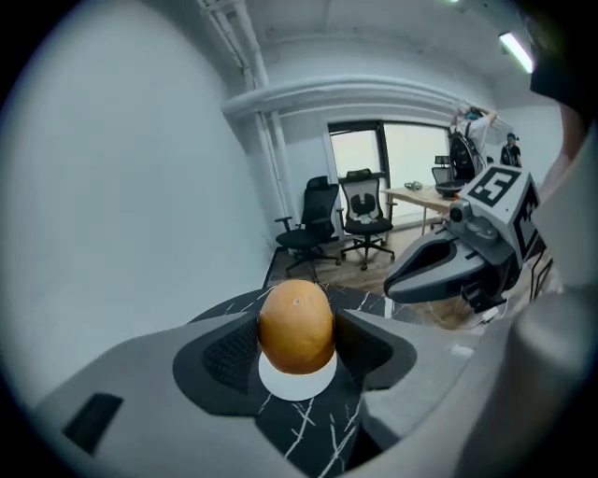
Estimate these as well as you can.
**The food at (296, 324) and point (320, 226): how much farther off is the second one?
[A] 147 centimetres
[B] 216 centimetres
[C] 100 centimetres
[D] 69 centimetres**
A

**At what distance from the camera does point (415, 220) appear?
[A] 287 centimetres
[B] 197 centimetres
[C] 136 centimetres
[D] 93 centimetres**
B

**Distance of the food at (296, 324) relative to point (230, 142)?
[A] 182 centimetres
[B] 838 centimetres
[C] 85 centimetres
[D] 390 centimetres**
A

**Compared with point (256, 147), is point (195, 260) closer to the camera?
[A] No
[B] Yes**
B

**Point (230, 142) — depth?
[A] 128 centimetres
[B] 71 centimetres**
A

